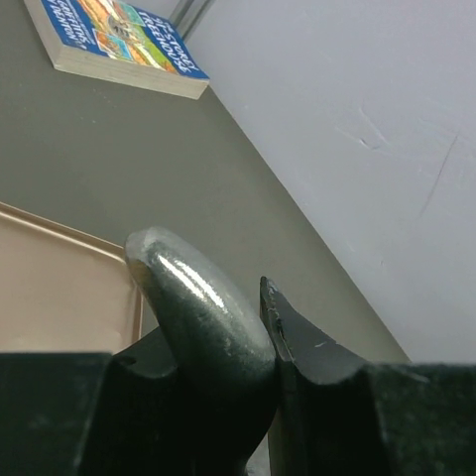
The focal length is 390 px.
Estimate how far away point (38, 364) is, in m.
0.04
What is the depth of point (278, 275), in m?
0.44
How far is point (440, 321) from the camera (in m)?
0.52
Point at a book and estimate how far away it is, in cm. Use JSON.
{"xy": [109, 40], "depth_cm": 42.4}
